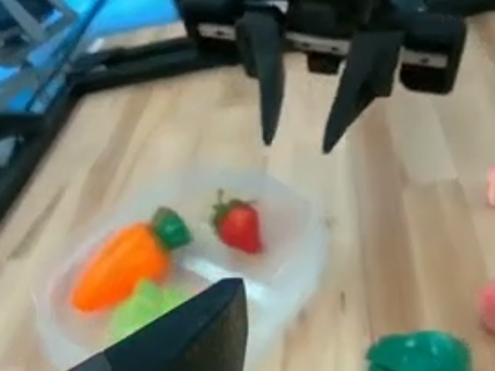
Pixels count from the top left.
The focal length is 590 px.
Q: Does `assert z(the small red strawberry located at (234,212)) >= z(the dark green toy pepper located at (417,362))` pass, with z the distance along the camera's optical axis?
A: yes
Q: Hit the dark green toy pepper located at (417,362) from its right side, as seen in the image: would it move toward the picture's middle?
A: yes
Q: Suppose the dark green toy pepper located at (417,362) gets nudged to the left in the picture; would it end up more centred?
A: yes
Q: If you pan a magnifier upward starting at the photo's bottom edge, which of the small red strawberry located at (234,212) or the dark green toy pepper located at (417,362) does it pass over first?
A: the dark green toy pepper
